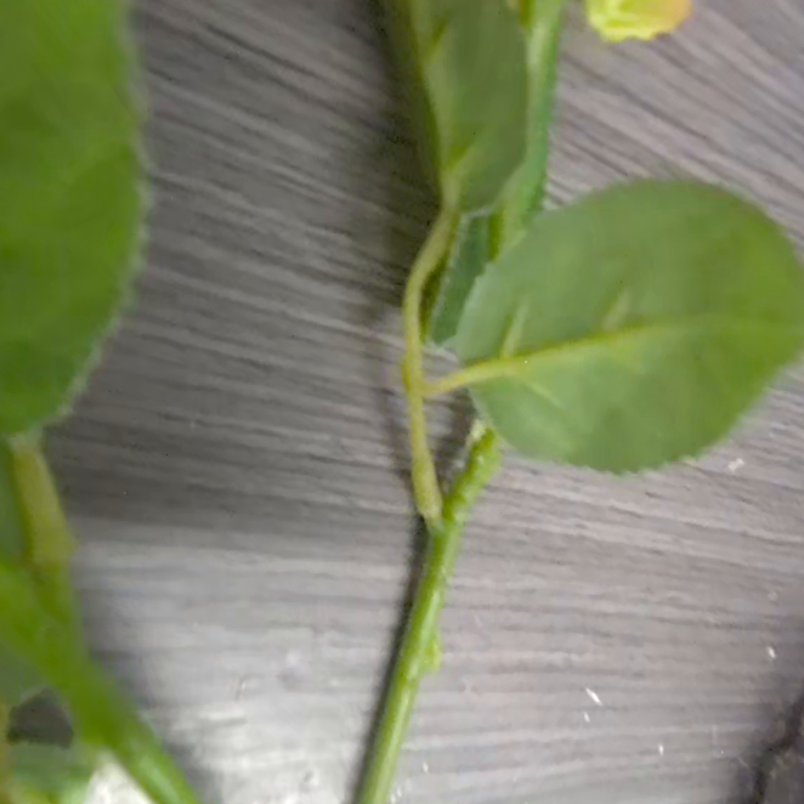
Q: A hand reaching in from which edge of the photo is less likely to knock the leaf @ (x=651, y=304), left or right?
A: left
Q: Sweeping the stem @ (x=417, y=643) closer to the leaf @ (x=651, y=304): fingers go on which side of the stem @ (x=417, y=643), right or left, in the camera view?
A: left
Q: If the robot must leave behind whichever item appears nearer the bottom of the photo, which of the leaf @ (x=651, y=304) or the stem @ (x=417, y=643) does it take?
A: the leaf
